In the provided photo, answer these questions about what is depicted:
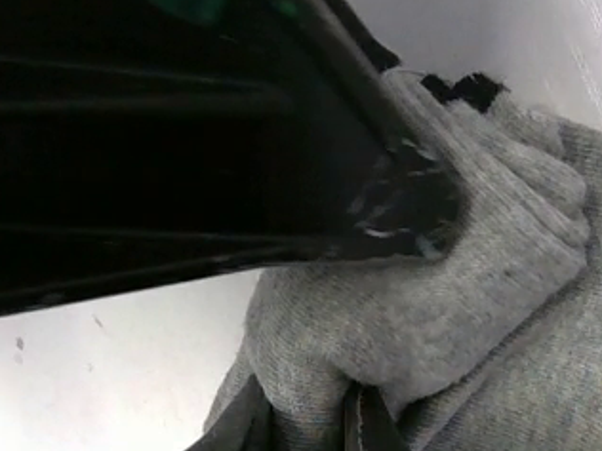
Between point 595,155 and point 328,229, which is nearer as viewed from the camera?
point 328,229

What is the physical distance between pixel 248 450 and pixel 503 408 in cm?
5.6

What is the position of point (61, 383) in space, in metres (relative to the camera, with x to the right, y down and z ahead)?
(-0.073, 0.048, 0.228)

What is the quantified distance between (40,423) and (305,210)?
0.170 meters

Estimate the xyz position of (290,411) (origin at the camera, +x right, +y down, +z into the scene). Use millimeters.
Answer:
(-2, 31, 123)

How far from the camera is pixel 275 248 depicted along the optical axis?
10.4cm

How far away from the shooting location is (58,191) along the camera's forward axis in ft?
0.300

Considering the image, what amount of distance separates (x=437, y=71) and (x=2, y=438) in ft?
0.631

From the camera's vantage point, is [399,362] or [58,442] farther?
[58,442]

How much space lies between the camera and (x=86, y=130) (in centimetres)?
8.8

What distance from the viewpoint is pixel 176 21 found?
85mm

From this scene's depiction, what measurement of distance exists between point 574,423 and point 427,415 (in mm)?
27

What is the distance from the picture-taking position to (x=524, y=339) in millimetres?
133

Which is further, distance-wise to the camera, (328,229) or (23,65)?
(328,229)

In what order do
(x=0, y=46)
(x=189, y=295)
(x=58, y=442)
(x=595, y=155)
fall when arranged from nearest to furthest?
(x=0, y=46) < (x=595, y=155) < (x=189, y=295) < (x=58, y=442)

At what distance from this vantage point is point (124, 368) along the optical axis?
0.686 feet

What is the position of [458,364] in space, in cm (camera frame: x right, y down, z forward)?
(2.8, 2.5, 13.0)

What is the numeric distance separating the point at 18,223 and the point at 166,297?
107mm

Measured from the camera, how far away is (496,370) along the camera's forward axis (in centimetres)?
13.6

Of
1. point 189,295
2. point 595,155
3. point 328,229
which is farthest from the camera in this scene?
point 189,295

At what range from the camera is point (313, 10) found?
8.9cm

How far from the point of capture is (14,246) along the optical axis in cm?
9.1

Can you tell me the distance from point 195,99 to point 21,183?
0.073 feet
